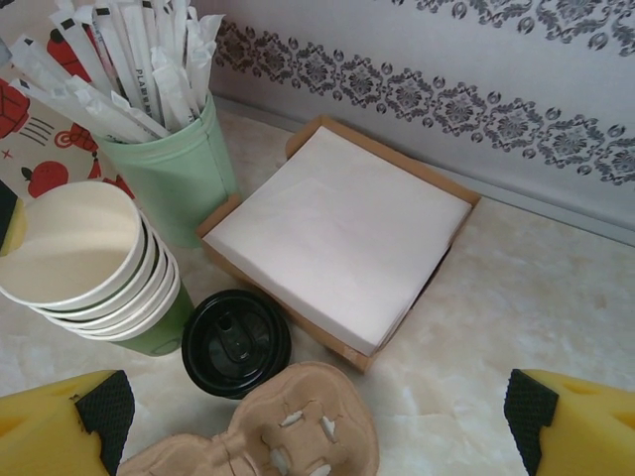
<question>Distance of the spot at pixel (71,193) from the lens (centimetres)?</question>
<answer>27.2 centimetres</answer>
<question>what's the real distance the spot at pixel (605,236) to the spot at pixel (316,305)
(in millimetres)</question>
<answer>349 millimetres</answer>
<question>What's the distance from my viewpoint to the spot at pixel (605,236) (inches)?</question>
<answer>17.4 inches</answer>
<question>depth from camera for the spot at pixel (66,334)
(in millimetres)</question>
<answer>388 millimetres</answer>
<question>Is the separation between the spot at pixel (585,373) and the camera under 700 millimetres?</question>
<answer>yes</answer>
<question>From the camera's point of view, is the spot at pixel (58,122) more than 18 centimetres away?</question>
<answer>yes</answer>
